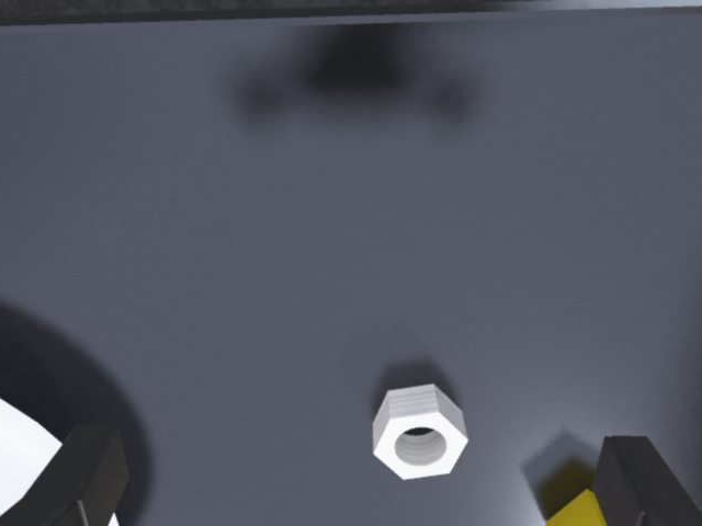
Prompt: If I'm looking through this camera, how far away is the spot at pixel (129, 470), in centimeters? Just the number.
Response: 27.7

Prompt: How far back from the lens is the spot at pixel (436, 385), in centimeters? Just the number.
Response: 25.4

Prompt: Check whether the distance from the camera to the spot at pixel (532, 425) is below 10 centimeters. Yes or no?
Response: no

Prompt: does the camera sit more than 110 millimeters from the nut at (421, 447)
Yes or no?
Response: yes

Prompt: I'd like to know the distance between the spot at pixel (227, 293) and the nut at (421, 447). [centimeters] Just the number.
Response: 10.2

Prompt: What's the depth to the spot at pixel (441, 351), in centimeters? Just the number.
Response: 24.6

